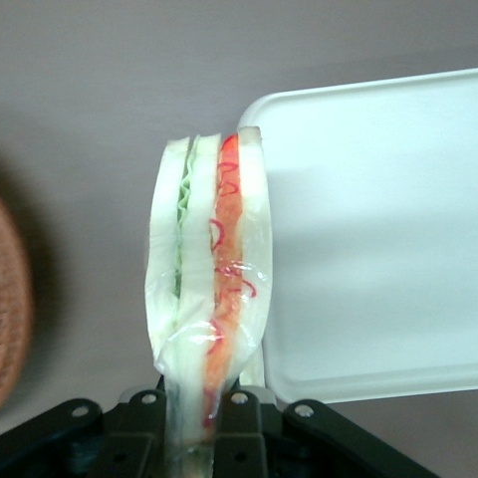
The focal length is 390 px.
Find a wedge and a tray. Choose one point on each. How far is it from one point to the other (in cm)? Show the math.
Wedge: at (209, 285), depth ≈ 13.3 cm
Tray: at (412, 248), depth ≈ 32.4 cm
Difference in the image plane ≈ 15.9 cm
Depth difference = 32.4 - 13.3 = 19.1 cm
Straight-line distance = √(difference in the image plane² + depth difference²) = √(15.9² + 19.1²) = 24.9 cm
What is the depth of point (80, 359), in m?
0.352
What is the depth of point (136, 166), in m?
0.320
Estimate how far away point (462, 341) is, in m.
0.337
